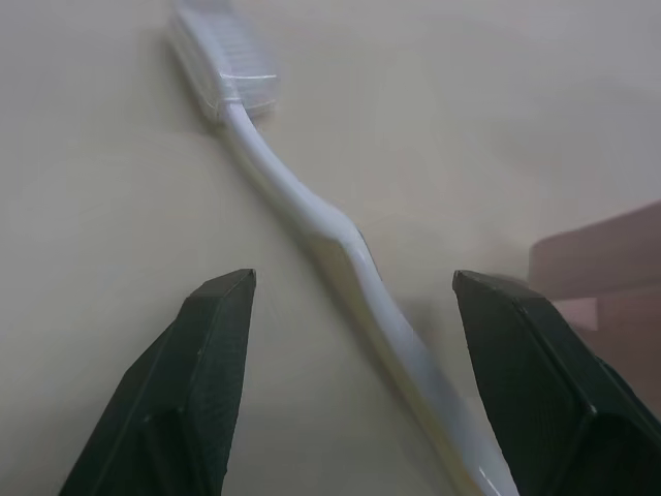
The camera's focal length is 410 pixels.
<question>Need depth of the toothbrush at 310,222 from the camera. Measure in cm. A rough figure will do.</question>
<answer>Roughly 11 cm from the viewpoint.</answer>
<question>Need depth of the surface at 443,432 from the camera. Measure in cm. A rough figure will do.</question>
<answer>Roughly 9 cm from the viewpoint.</answer>
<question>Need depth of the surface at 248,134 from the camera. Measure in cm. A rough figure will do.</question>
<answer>Roughly 11 cm from the viewpoint.</answer>
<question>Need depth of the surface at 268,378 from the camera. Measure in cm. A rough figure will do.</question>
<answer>Roughly 9 cm from the viewpoint.</answer>
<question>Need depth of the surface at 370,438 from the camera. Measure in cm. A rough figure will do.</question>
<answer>Roughly 9 cm from the viewpoint.</answer>
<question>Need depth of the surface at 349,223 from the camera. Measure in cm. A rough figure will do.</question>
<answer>Roughly 11 cm from the viewpoint.</answer>
